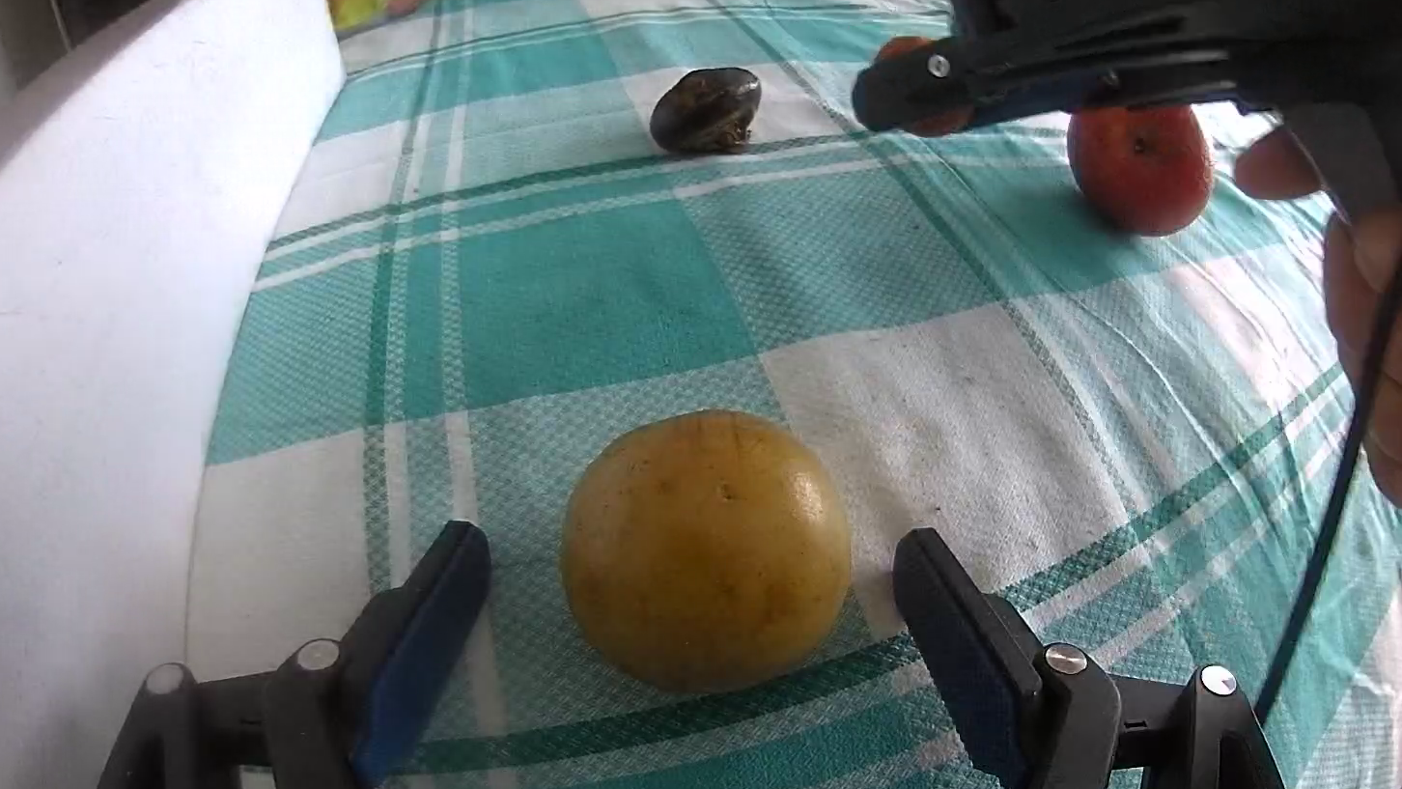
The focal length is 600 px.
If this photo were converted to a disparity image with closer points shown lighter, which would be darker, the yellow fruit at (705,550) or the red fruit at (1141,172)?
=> the red fruit
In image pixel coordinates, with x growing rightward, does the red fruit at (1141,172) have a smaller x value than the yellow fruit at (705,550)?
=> no
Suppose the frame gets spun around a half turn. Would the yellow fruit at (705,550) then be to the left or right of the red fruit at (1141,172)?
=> right
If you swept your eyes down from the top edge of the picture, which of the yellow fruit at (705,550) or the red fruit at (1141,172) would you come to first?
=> the red fruit
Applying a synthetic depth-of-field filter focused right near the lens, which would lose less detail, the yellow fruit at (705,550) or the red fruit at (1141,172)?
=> the yellow fruit
